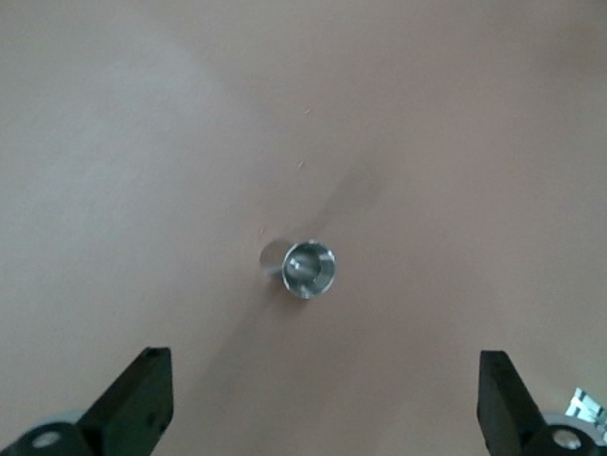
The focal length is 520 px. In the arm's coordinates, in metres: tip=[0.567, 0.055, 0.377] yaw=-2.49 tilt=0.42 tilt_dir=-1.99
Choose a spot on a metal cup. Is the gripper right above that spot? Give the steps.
Metal cup: pixel (304, 264)
Spot straight below the gripper: (210, 266)
Gap right in the image ≈ 0.071 m
Gap up in the image ≈ 0.006 m
Image right, in the arm's axes = (cos(yaw), sin(yaw)) = (cos(-2.49), sin(-2.49)) = (-0.795, -0.606)
Image up, in the arm's axes = (-sin(yaw), cos(yaw)) = (0.606, -0.795)
Move = gap right * image right + gap up * image up = 0.071 * (-0.795, -0.606) + 0.006 * (0.606, -0.795) = (-0.053, -0.048) m
Goal = tip + move = (0.567, 0.055) + (-0.053, -0.048) = (0.514, 0.007) m
Distance to move = sqrt((-0.053)^2 + (-0.048)^2) = 0.072 m
Lined up (within 0.02 m)? 0.072 >= 0.02, so no
